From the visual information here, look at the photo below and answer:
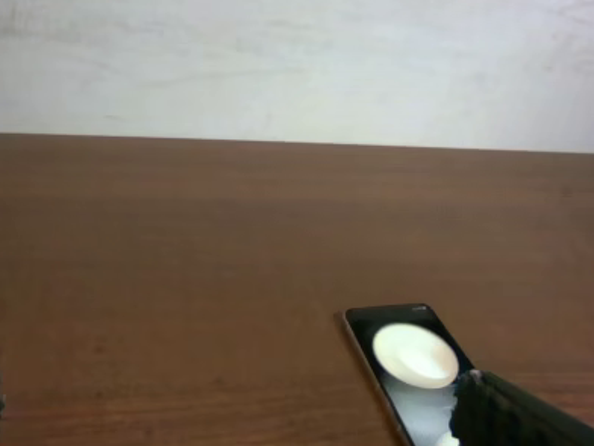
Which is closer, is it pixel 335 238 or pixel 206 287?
pixel 206 287

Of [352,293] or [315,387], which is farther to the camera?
[352,293]

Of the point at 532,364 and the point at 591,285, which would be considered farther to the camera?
the point at 591,285

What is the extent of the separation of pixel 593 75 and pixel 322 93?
362mm

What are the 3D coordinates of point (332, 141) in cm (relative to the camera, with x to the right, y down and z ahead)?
(4.4, -10.6, 65.4)

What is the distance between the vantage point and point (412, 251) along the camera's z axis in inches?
18.33

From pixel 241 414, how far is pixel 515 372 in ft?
0.635

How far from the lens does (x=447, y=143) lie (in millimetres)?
692

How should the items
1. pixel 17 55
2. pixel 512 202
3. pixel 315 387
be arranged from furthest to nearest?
pixel 512 202
pixel 17 55
pixel 315 387

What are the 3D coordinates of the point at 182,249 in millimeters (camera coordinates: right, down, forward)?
(-98, 23, 413)

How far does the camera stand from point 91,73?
539 millimetres

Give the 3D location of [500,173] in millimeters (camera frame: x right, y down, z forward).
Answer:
(252, -62, 650)

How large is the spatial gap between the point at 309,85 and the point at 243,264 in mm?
288

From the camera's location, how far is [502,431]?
90 mm

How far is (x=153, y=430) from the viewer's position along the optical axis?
0.878 ft

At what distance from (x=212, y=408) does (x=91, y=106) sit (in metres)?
0.416

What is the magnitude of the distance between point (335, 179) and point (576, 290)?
0.252 metres

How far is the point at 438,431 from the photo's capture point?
297mm

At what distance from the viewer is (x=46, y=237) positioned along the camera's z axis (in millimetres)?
396

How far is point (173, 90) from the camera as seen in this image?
0.571 m

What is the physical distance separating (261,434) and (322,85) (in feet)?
1.447

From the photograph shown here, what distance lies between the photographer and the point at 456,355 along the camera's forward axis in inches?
13.87

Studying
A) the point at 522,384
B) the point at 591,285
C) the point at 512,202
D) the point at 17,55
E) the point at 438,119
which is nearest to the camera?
the point at 522,384
